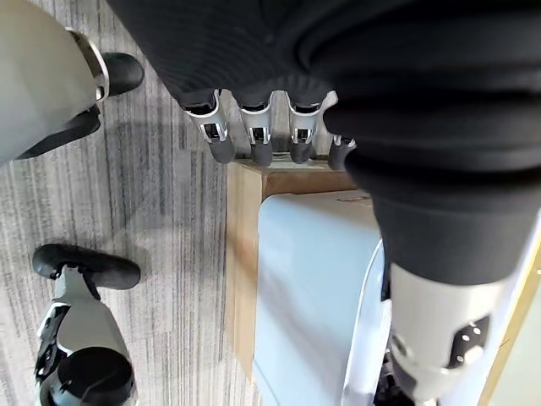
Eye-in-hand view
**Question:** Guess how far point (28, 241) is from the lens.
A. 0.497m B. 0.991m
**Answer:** A.

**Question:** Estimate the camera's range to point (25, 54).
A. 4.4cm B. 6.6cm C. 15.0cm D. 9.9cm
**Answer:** C.

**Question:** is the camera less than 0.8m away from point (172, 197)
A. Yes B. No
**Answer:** A.

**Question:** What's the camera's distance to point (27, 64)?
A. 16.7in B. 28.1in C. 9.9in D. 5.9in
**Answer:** D.

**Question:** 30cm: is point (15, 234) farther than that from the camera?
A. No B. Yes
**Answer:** B.

